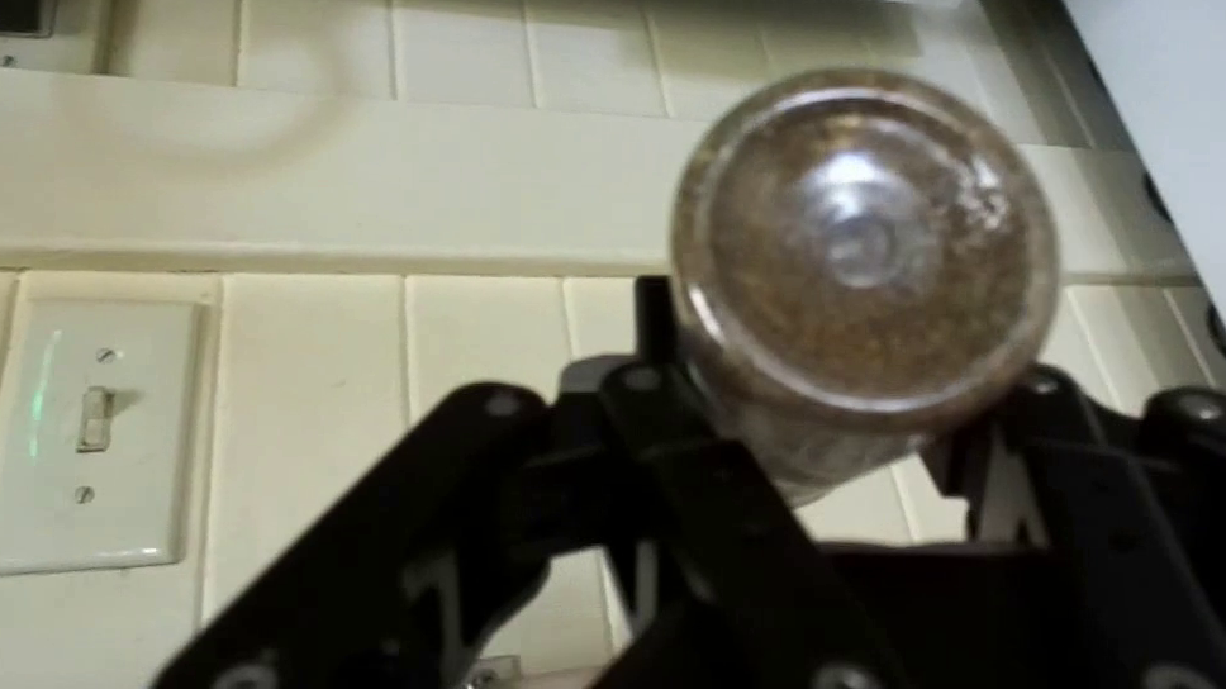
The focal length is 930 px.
> How wide does the spice bottle at (868,246) measure?
5 centimetres.
